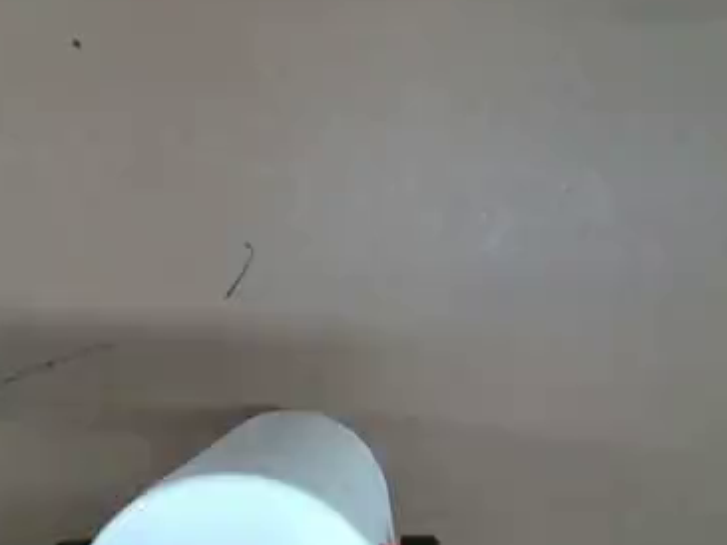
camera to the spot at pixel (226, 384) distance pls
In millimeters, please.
About 256 mm.

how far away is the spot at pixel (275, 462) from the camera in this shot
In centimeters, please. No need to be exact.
About 14 cm.

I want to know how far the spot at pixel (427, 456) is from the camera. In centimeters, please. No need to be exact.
About 26 cm.

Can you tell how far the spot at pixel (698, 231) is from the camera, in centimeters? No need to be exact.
About 27 cm.

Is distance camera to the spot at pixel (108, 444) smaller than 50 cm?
Yes.

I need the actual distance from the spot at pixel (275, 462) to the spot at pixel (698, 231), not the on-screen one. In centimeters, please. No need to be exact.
About 19 cm.

